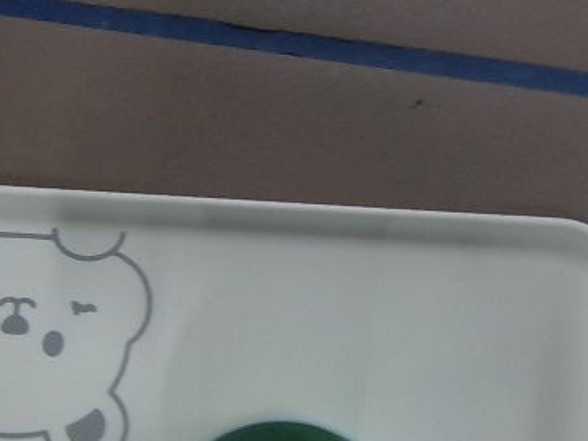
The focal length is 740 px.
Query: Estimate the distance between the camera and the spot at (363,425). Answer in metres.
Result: 0.283 metres
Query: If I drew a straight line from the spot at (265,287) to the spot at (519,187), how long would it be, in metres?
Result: 0.107 metres
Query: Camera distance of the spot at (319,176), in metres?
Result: 0.293 metres
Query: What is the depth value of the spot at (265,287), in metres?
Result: 0.286 metres
